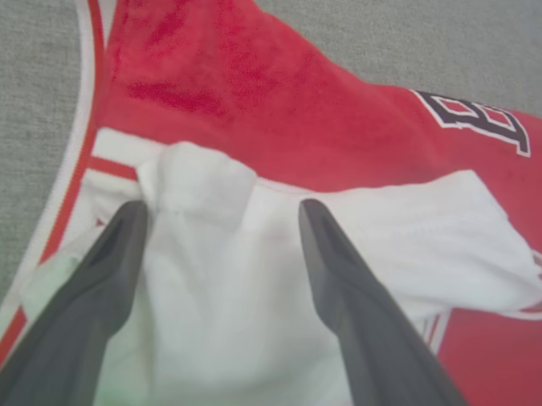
- From the camera, how far is pixel (405, 105), in m? Reply in plain English.
- It's 0.177 m away.
- From the camera, how far is pixel (323, 85), in m? Reply in plain English.
- It's 0.150 m away.
- From the camera, how far is pixel (447, 296), in m? Reply in plain English.
- It's 0.134 m away.
- From the camera, how far is pixel (495, 222), in m? Reply in plain English.
- It's 0.140 m away.
